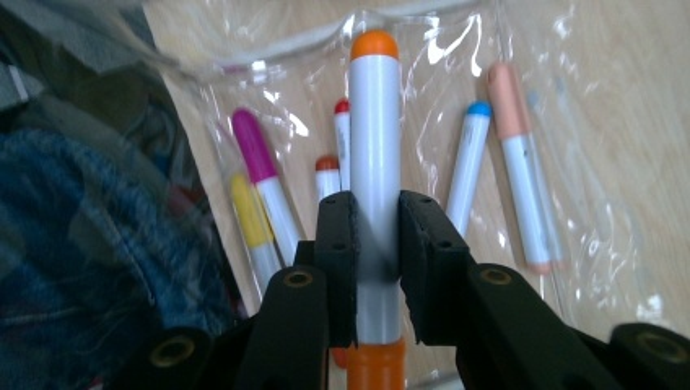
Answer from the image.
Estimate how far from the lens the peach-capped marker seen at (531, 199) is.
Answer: 21.7 cm
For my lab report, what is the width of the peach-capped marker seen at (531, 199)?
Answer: 1.9 cm
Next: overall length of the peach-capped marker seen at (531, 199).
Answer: 13.3 cm
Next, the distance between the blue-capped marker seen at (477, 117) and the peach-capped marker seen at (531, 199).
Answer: 6.0 cm
